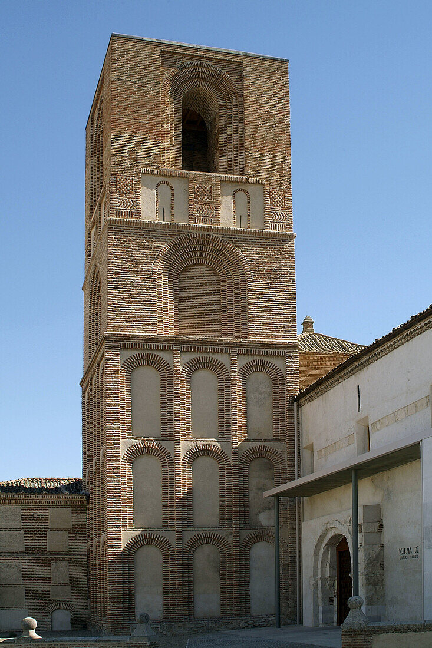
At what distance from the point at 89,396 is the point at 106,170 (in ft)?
20.9

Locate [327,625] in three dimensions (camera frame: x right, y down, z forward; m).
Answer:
(2.54, 6.89, 21.28)

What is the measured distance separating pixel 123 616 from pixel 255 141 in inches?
514

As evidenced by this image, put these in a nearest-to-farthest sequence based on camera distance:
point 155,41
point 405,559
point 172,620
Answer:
point 405,559
point 172,620
point 155,41

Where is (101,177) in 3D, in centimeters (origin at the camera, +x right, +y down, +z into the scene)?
(-336, -431, 2744)

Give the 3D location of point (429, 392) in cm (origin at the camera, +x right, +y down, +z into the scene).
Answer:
(391, 124, 1705)

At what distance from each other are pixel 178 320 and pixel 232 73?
757 cm

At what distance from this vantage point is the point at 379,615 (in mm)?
18109

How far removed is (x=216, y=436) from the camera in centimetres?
2341

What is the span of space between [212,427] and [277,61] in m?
10.8

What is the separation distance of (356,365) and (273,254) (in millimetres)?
5649

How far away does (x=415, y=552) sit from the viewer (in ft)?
55.6

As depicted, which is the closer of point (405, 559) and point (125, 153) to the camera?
point (405, 559)

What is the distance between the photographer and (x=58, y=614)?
23.9 m

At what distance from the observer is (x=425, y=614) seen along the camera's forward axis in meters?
15.1

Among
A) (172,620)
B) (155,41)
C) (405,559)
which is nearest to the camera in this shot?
(405,559)

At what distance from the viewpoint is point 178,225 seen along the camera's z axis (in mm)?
24500

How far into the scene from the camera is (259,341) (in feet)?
79.0

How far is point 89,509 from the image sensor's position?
81.3 ft

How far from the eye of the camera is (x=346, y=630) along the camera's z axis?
13.9 m

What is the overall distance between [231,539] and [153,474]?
2481 mm
